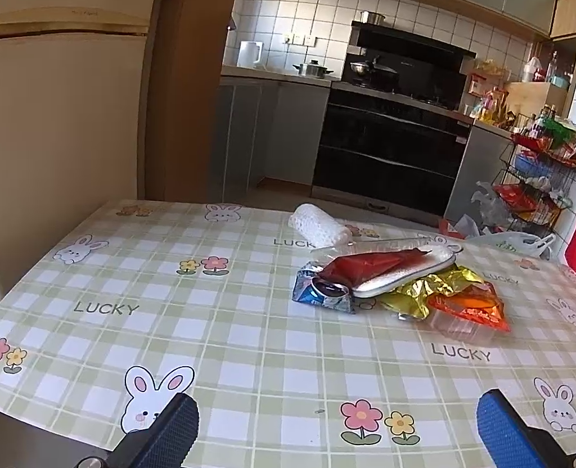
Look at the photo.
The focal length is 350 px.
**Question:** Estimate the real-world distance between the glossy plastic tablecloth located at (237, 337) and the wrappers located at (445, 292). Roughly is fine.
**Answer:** 263 mm.

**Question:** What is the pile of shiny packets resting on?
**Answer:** The pile of packets is resting on a table covered with a checked tablecloth.

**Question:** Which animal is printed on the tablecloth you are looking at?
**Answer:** The tablecloth is printed with white cartoon rabbits.

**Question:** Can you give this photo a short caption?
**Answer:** Snack packaging on a kitchen table

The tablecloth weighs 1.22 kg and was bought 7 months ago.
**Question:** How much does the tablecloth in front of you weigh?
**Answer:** The tablecloth weighs 1.22 kg.

